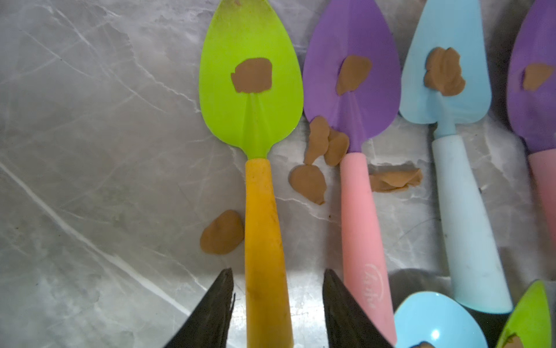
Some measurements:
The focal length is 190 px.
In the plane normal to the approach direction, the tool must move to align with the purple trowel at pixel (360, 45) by 2.4 inches right and 4.0 inches up.
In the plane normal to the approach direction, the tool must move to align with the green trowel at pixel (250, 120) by 0.7 inches left and 2.2 inches up.
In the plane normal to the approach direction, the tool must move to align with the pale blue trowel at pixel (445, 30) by 4.8 inches right and 4.3 inches up.
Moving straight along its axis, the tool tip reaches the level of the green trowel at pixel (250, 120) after 3.0 inches.
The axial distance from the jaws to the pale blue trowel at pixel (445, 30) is 4.2 inches.
